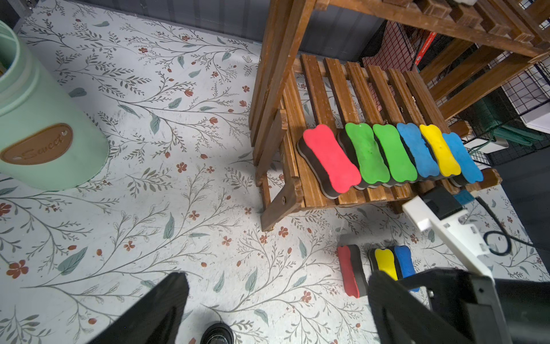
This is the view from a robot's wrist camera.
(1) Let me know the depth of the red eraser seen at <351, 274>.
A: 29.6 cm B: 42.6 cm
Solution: A
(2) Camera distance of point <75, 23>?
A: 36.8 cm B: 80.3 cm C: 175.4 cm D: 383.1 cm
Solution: A
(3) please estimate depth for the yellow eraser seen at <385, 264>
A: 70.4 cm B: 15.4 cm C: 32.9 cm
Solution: C
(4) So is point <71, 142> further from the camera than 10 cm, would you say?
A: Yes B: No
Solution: A
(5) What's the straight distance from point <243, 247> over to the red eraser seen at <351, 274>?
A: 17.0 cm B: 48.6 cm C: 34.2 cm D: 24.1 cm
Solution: A
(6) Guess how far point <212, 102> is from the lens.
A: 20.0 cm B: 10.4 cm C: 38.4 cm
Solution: C
